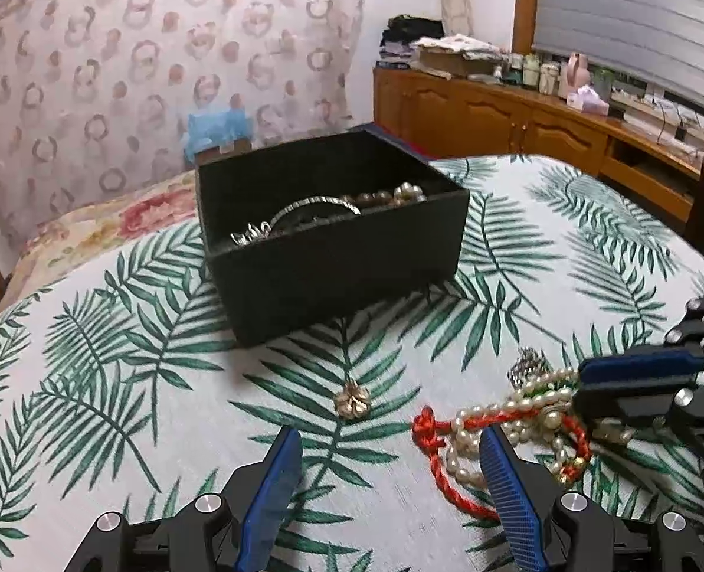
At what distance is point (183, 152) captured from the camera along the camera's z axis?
5.822 ft

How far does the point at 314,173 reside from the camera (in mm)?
260

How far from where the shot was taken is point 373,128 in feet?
4.682

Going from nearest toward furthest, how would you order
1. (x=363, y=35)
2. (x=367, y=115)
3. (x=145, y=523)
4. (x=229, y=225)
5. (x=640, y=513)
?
(x=145, y=523) → (x=640, y=513) → (x=229, y=225) → (x=363, y=35) → (x=367, y=115)

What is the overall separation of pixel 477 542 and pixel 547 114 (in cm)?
146.9

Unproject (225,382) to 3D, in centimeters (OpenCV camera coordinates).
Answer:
(-6.0, 4.3, 15.8)

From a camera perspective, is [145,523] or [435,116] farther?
[435,116]

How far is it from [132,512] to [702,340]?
254 mm

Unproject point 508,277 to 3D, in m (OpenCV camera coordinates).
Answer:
(0.095, -0.007, 0.208)

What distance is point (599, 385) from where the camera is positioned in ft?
0.383

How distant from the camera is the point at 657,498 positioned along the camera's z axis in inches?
3.66

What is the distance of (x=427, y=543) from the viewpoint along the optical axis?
0.099m

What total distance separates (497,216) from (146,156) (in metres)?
1.995

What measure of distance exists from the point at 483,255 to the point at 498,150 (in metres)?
1.428

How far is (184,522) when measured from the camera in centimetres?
6.3

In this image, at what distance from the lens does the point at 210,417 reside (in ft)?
0.473

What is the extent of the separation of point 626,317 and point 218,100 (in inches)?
82.08

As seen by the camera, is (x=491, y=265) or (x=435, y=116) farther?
(x=435, y=116)

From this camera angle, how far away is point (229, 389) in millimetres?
155

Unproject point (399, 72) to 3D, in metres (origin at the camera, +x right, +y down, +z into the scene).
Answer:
(0.231, -1.246, 1.827)

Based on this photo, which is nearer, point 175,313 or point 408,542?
point 408,542

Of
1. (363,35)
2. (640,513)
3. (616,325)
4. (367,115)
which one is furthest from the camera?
(367,115)

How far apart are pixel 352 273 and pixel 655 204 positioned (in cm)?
124.5
